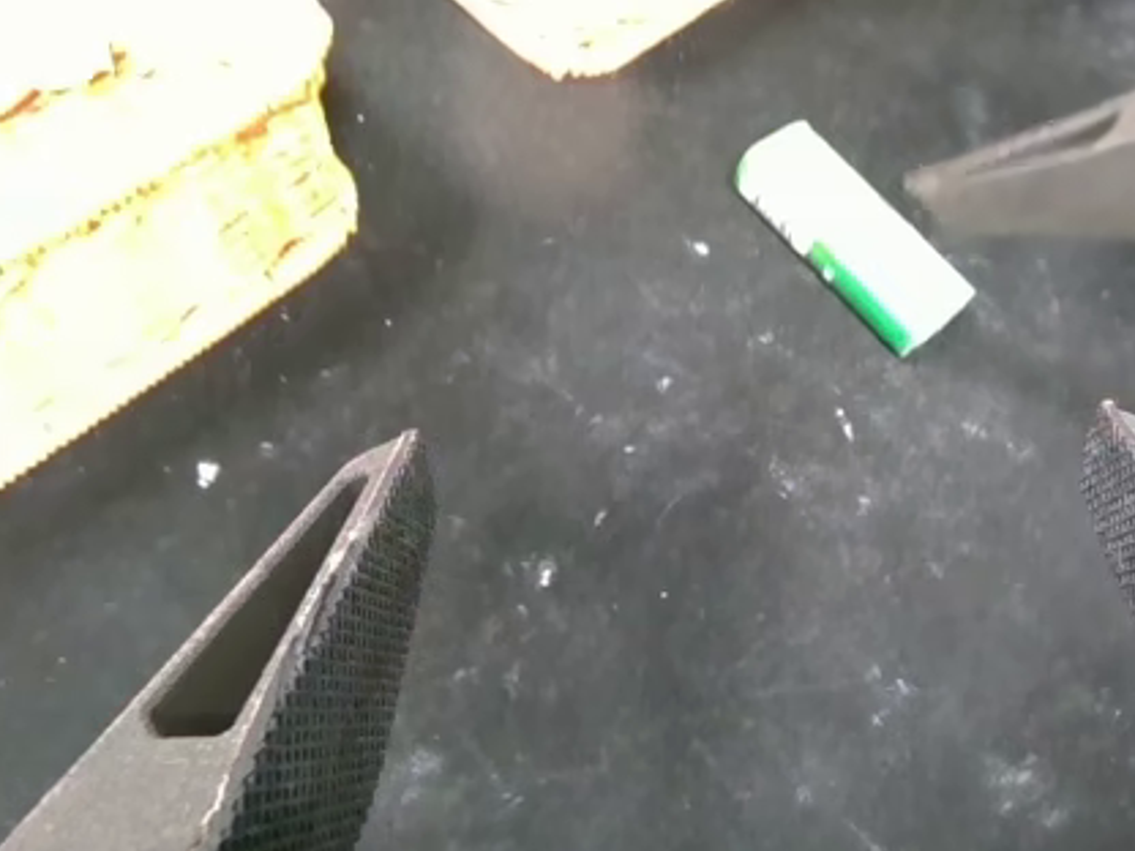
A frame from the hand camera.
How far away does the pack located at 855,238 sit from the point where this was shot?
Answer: Approx. 27.6 centimetres
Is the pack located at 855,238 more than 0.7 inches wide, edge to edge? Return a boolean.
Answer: True
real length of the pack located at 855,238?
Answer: Approx. 8.5 centimetres
